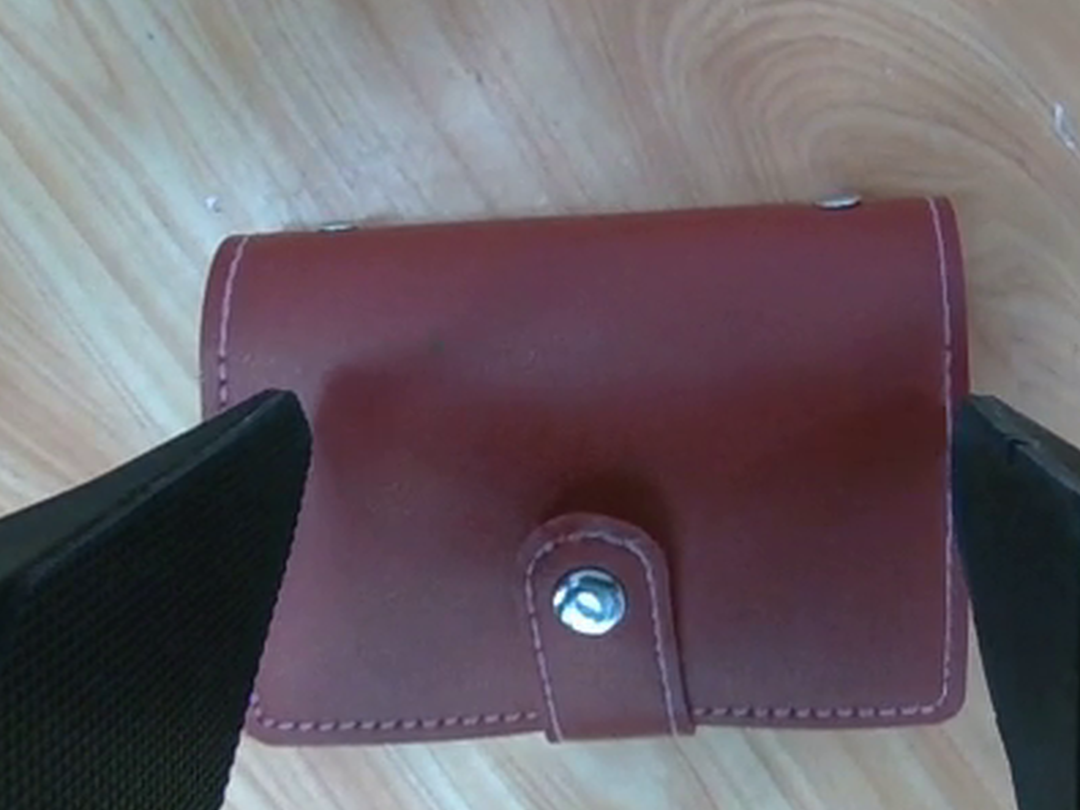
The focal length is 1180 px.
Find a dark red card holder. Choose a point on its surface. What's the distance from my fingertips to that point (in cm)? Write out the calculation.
Where the fingertips would meet: pixel (626, 423), depth ≈ 14.9 cm
Dark red card holder: pixel (593, 413), depth ≈ 16.0 cm
Forward = object depth − fingertip depth = 16.0 − 14.9 = 1.1 cm
Right of the fingertips ≈ -0.5 cm
Down from the fingertips ≈ 0.0 cm
Straight-line distance = √(forward² + right² + down²) = √(1.1² + (-0.5)² + 0.0²) = 1.2 cm
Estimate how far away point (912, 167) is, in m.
0.178
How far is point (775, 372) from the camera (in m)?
0.158
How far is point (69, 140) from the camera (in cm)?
18.1
